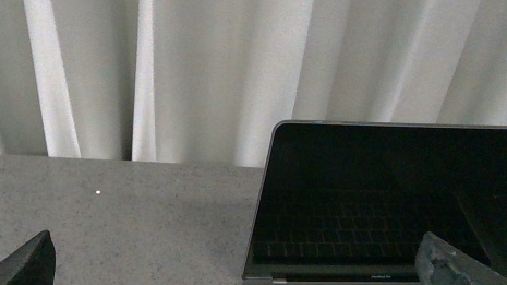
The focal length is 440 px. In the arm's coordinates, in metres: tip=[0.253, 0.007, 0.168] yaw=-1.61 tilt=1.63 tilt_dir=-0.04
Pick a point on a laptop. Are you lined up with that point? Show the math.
Laptop: pixel (365, 259)
Going straight down, the gripper lands: below the image
Offset right in the image ≈ 0.172 m
Offset up in the image ≈ 0.260 m
Image right, in the arm's axes = (cos(yaw), sin(yaw)) = (cos(-1.61), sin(-1.61)) = (-0.039, -0.999)
Image up, in the arm's axes = (-sin(yaw), cos(yaw)) = (0.999, -0.039)
Move = offset right × image right + offset up × image up = 0.172 × (-0.039, -0.999) + 0.260 × (0.999, -0.039) = (0.253, -0.182) m
Goal = tip + move = (0.253, 0.007) + (0.253, -0.182) = (0.506, -0.175) m
Length of the move = √(0.253² + (-0.182)²) = 0.312 m
Lined up (within 0.02 m)? 0.312 ≥ 0.02, so no
